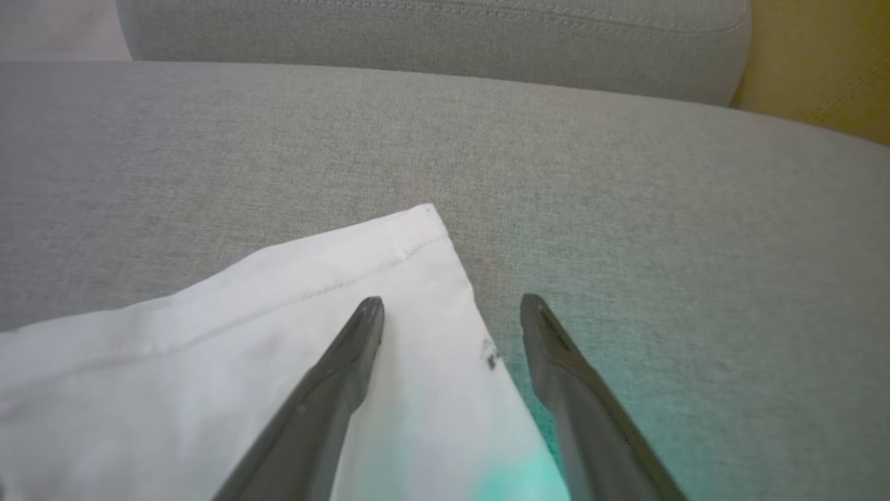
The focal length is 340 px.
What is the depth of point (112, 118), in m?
0.15
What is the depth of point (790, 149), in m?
0.16
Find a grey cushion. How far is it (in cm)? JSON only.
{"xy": [650, 47], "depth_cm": 24.5}
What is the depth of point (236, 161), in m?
0.14
